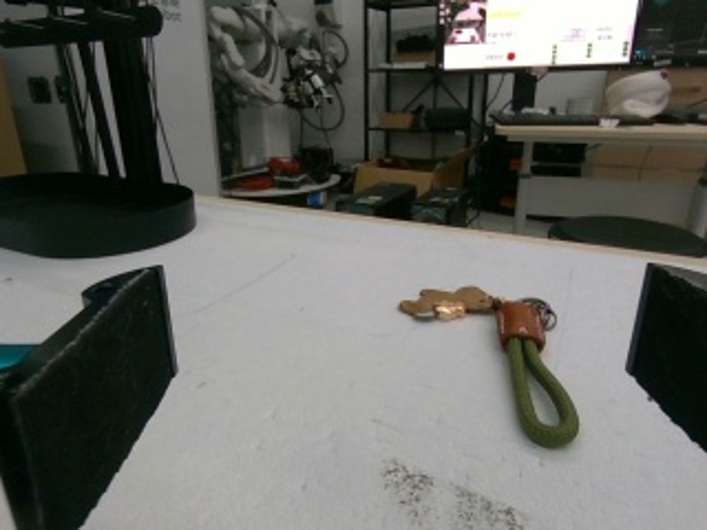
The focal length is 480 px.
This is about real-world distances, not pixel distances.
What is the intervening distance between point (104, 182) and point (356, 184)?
2305mm

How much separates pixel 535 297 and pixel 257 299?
177 millimetres

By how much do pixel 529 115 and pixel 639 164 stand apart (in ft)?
2.674

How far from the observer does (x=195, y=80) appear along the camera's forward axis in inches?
91.70

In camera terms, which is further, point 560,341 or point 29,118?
point 29,118

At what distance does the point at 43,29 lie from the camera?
18.43 inches

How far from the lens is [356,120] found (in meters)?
3.443

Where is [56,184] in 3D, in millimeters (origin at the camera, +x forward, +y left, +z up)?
(580, 364, 99)

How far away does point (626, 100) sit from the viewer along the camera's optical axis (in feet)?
4.903

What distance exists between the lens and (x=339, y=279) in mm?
337

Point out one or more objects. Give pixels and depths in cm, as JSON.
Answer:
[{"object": "keychain", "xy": [520, 323], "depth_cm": 24.6}]

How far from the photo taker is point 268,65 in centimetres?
279.8

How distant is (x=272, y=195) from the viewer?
297.5 cm

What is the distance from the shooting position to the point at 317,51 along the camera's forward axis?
3.048 meters

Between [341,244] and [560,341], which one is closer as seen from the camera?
[560,341]

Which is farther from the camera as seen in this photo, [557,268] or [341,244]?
[341,244]

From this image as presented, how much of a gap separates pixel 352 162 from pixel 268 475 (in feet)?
11.259

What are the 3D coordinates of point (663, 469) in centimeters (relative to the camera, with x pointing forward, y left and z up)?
(16.9, -11.0, -7.2)
